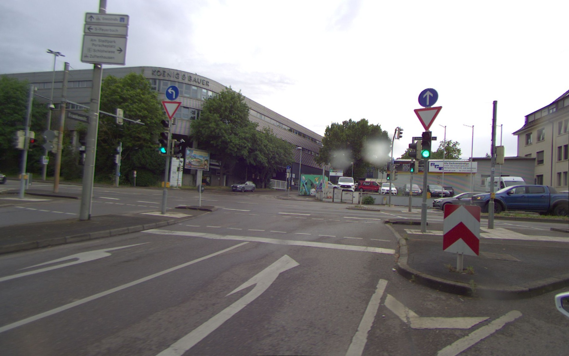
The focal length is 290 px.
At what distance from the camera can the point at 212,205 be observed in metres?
14.2

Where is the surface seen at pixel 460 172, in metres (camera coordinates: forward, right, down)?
(43.46, 25.82, -1.09)

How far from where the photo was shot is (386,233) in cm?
823

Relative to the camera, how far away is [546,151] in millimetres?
39889

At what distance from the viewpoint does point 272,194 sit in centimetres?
3506

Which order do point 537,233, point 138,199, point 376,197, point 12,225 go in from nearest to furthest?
point 12,225 → point 537,233 → point 138,199 → point 376,197

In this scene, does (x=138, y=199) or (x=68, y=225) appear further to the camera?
(x=138, y=199)

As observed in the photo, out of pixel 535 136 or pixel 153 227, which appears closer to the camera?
pixel 153 227

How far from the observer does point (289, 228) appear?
8741mm

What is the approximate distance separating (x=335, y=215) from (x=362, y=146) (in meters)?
59.7

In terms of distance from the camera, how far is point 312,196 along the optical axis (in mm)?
33203

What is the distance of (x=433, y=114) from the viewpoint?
9.17 m

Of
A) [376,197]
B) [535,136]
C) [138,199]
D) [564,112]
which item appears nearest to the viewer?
[138,199]

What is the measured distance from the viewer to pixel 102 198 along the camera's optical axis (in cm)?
1629

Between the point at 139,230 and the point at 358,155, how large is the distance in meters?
64.8

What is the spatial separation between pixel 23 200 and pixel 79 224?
8398 mm

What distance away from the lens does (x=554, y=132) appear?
3853 centimetres

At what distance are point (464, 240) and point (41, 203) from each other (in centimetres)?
1543

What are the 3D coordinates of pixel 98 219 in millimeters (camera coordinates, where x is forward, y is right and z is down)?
(8453, -5439, 1104)

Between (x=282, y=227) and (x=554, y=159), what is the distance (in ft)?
152

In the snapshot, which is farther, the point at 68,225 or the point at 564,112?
the point at 564,112

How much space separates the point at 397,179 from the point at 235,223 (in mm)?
43253

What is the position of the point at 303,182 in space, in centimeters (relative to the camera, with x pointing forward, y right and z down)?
(3847, 220, 35)
